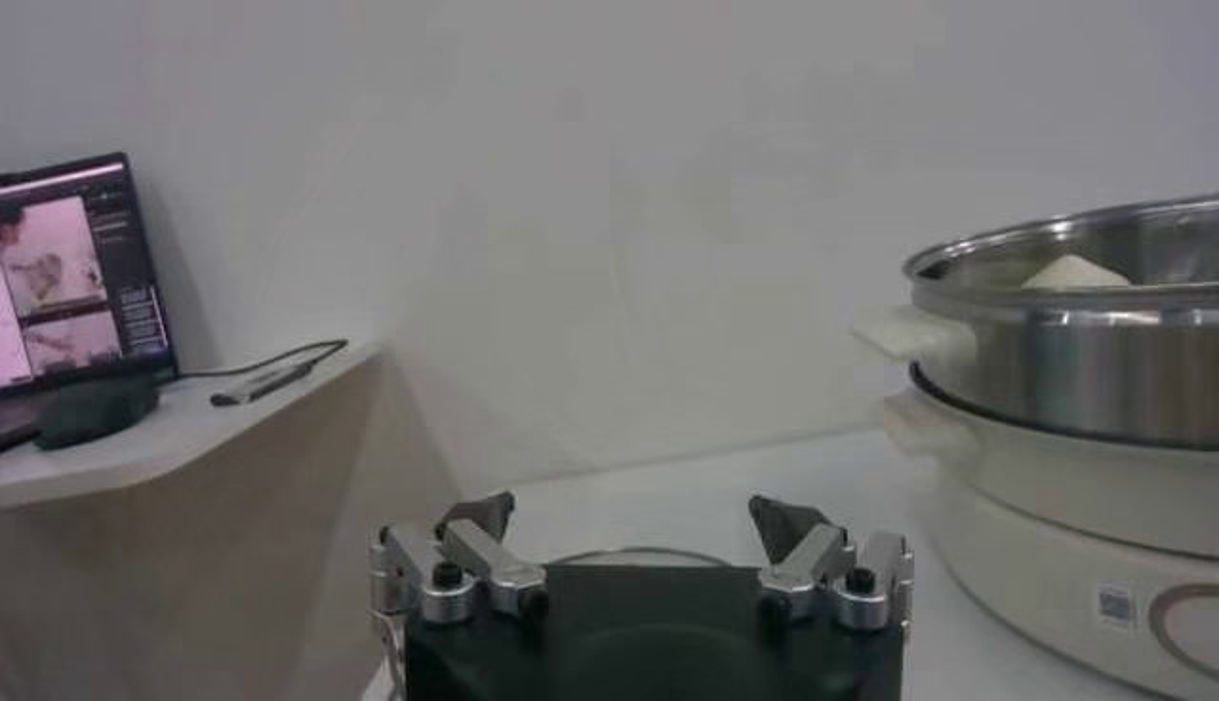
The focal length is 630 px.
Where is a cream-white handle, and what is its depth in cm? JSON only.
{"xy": [917, 336], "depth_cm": 36.4}
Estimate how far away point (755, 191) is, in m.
0.652
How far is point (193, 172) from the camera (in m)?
0.702
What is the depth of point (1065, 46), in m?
0.593
